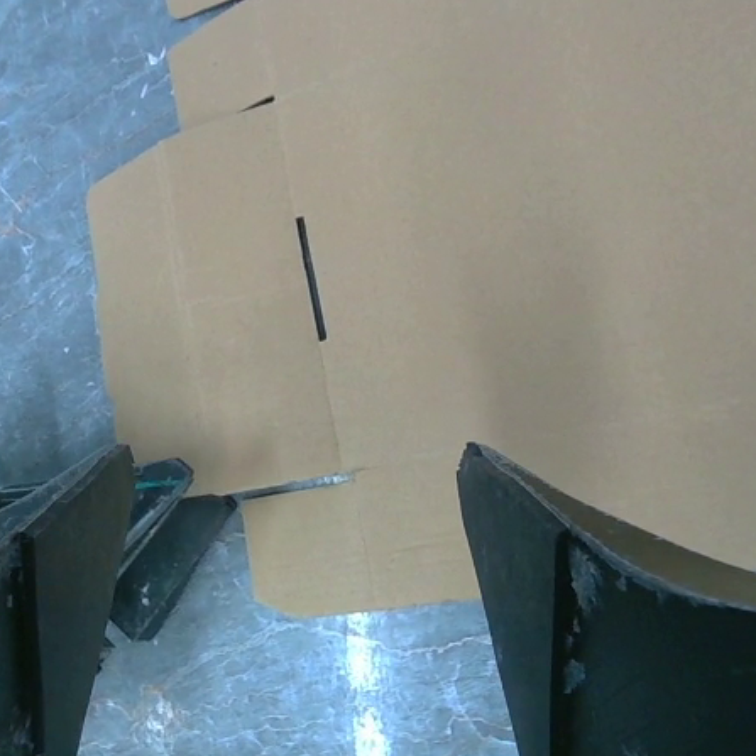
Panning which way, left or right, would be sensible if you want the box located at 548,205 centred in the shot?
Right

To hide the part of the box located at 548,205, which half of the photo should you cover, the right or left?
Right

